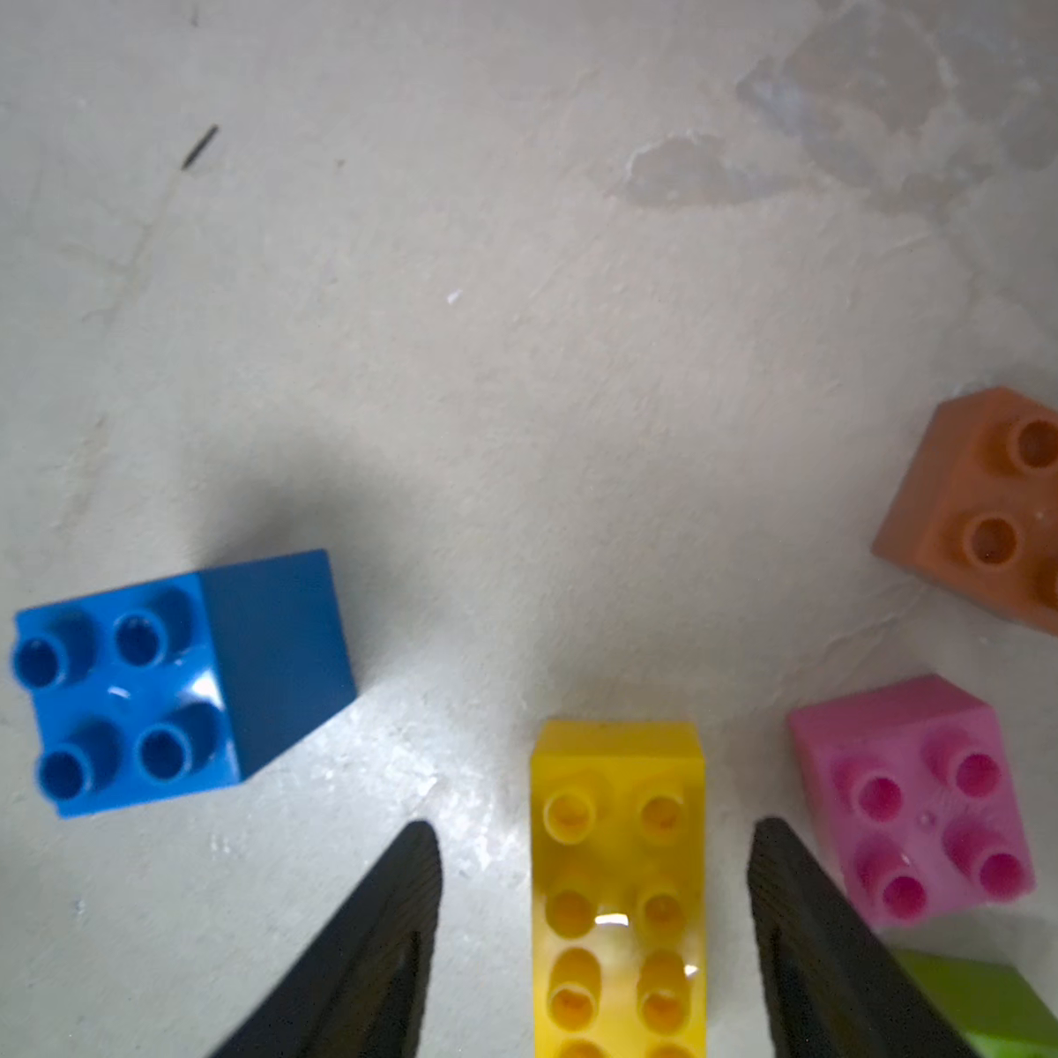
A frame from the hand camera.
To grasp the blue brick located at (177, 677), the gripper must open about 1.2 inches.
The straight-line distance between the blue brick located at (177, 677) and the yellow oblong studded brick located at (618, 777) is 2.9 inches.
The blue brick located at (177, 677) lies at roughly 3.7 inches from the camera.
